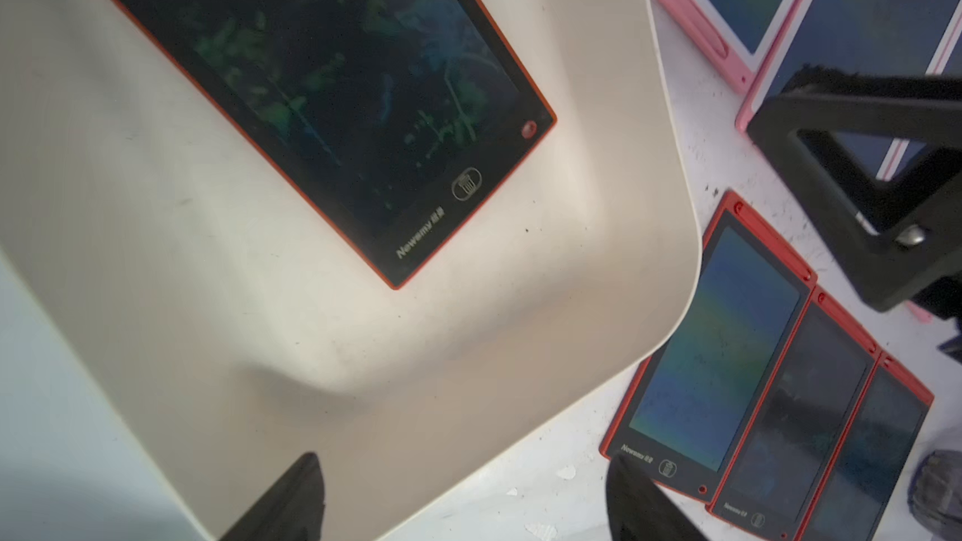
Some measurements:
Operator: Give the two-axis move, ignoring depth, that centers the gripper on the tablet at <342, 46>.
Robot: left 2.5 in, up 3.7 in
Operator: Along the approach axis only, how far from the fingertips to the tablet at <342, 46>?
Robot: 6.0 in
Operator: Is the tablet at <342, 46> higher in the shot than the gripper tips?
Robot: yes
